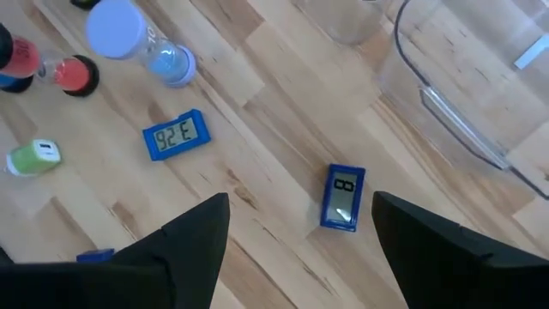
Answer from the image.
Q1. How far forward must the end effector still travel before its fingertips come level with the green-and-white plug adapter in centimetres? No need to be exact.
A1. About 17 centimeters.

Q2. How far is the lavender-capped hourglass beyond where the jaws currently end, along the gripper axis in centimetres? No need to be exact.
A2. About 12 centimeters, forward only.

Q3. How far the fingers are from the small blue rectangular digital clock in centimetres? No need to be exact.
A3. I estimate 17 centimeters.

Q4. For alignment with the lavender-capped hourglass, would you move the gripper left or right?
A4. Easy: left.

